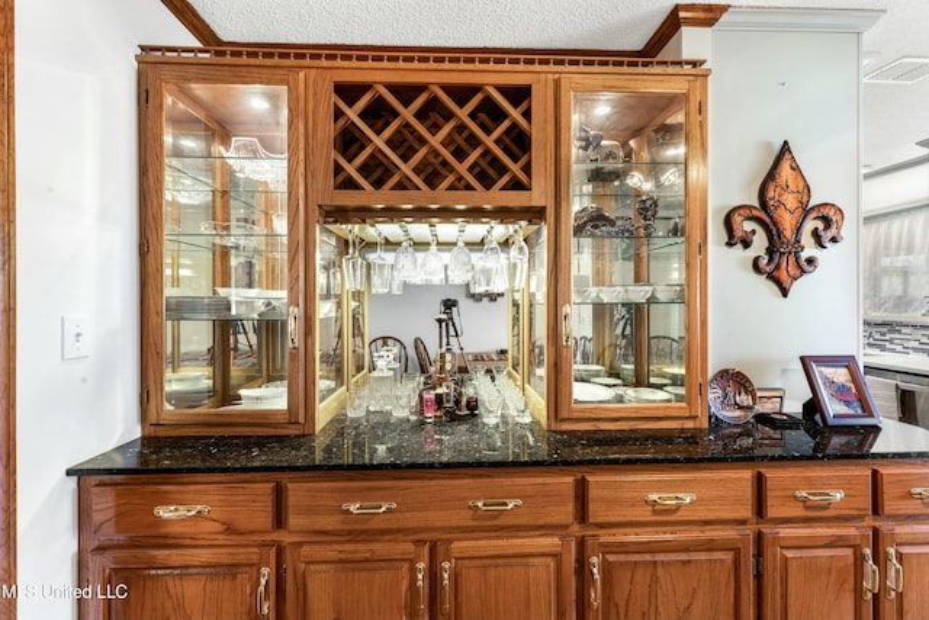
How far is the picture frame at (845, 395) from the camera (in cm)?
164.7
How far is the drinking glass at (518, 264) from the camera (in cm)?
188.0
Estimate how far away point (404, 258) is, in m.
1.790
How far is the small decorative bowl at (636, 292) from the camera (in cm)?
172.0
